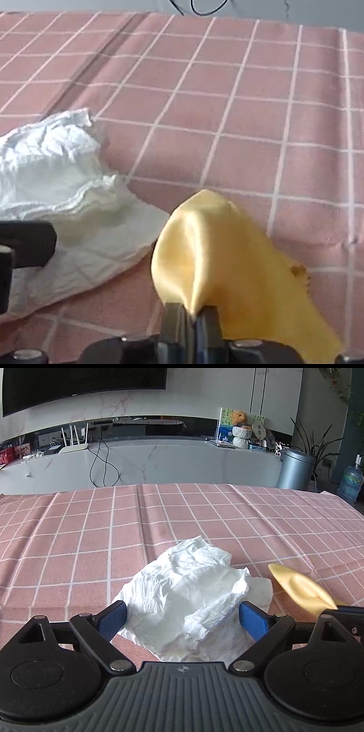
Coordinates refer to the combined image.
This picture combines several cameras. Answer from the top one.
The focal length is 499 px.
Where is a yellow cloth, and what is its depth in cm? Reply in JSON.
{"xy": [221, 258], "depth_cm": 15.4}
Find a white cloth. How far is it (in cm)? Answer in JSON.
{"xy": [42, 185], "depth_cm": 21.4}
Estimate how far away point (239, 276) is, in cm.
15.4
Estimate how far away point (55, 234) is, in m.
0.186
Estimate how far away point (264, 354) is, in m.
0.098
